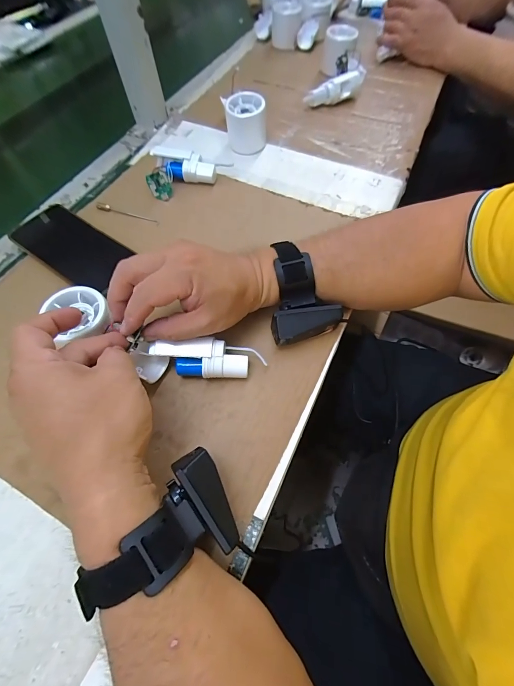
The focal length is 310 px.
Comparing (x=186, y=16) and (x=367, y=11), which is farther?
(x=186, y=16)

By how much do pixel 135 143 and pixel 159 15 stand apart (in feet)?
2.719

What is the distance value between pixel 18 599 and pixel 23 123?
83.9 centimetres

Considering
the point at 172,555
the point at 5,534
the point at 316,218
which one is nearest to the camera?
the point at 172,555

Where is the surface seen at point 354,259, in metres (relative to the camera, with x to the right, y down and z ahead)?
(0.093, -0.080, 0.297)

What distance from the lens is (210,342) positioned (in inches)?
11.62

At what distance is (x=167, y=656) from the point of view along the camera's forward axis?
0.159 metres

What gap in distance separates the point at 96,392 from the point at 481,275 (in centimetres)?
33.1

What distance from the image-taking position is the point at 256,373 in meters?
0.312

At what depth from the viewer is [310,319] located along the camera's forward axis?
0.306 m

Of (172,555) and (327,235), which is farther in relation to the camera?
(327,235)

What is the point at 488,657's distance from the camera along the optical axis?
170 mm

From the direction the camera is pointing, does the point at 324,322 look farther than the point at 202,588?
Yes

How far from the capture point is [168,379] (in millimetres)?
311

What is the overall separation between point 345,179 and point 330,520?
34.36 inches

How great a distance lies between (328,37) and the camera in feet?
1.883

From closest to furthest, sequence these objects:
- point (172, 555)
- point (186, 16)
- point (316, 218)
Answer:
point (172, 555), point (316, 218), point (186, 16)

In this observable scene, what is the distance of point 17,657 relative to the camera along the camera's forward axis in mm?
216

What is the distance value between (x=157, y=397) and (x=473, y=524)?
275 millimetres

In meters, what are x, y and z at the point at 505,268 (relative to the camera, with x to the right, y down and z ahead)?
(0.211, -0.063, 0.264)

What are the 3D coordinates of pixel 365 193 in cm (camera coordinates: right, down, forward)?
(15.4, -21.1, 44.0)

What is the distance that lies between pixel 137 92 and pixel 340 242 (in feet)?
1.461

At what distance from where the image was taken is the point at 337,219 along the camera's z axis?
1.364ft
